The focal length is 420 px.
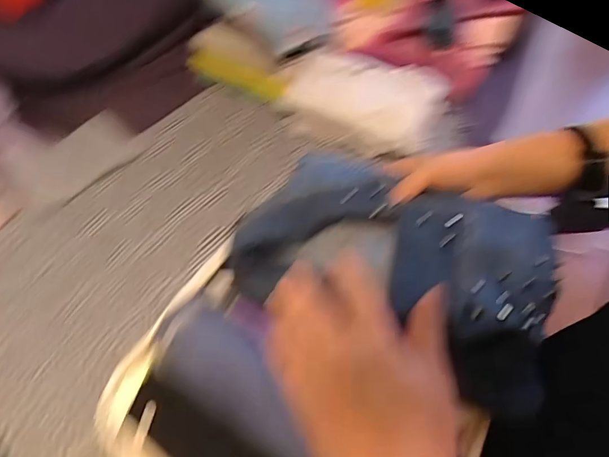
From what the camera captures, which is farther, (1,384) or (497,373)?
(1,384)

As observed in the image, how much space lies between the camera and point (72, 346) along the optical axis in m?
0.695

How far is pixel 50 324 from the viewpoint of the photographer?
28.52 inches

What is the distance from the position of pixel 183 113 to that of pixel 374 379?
951mm

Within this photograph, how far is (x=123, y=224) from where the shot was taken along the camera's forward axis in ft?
2.892

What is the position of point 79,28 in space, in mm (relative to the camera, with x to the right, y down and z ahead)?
(-557, -494, 1029)

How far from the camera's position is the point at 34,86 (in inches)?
42.20

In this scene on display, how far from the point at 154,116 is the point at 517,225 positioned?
109.2 centimetres

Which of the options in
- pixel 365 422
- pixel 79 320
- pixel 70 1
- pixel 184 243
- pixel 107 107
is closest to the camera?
pixel 365 422

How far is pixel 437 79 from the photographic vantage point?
0.891 meters

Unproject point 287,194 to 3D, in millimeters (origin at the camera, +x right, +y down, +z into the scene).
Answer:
(-18, -36, 438)

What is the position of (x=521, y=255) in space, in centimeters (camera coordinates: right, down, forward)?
(18.9, 2.4, 36.4)

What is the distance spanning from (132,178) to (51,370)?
0.431 meters

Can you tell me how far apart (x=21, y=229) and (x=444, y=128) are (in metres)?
0.883

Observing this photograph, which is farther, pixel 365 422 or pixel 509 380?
pixel 509 380

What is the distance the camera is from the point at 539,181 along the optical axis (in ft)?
1.448

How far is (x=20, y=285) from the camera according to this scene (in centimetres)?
79.6

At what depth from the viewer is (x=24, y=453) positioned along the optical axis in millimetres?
586

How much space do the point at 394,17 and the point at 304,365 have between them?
929mm

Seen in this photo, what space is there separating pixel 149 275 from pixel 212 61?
594 mm

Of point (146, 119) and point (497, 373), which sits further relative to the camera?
point (146, 119)

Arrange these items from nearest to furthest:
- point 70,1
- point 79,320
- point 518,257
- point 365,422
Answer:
1. point 365,422
2. point 518,257
3. point 79,320
4. point 70,1

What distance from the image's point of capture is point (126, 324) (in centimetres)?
72.4
